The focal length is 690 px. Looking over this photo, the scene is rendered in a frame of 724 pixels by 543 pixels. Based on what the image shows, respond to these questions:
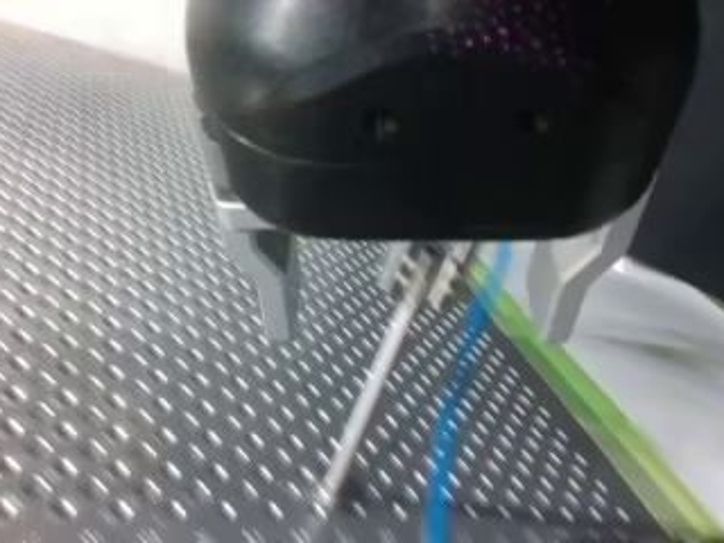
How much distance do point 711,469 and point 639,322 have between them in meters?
0.23

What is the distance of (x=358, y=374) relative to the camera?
1.294 feet

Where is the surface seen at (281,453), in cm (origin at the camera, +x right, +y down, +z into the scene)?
(-3.7, 8.4, 31.6)

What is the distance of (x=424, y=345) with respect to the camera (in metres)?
0.45

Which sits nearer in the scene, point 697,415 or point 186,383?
point 186,383

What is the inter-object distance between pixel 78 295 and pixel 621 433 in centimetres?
34.2

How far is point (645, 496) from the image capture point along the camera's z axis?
39.4cm

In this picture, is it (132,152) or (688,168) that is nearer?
(132,152)

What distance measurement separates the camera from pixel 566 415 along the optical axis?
1.447 feet

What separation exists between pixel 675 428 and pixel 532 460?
0.16 m

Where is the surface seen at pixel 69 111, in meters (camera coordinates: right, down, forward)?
(-0.245, -0.133, 0.582)

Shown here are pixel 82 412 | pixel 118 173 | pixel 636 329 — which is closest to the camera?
pixel 82 412

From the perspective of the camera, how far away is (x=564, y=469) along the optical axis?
0.39 meters

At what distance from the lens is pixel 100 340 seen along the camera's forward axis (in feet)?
1.11

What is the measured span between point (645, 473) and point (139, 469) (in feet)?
0.98

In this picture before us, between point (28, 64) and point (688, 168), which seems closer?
point (28, 64)

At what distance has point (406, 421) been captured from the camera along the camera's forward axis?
14.60 inches

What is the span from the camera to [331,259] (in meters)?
0.52

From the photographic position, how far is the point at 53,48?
0.72 m

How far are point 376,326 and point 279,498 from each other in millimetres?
179

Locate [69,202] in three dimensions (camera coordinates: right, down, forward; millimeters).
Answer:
(-189, -44, 448)

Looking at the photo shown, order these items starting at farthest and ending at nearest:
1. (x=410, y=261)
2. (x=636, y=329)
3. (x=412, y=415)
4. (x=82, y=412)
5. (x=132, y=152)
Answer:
(x=636, y=329), (x=132, y=152), (x=412, y=415), (x=82, y=412), (x=410, y=261)

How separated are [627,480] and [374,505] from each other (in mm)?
178
